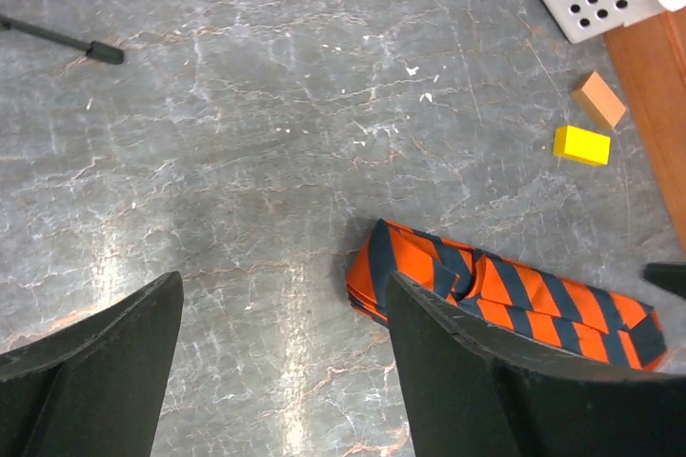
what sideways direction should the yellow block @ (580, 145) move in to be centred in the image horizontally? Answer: left
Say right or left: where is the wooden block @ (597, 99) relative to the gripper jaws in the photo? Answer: right
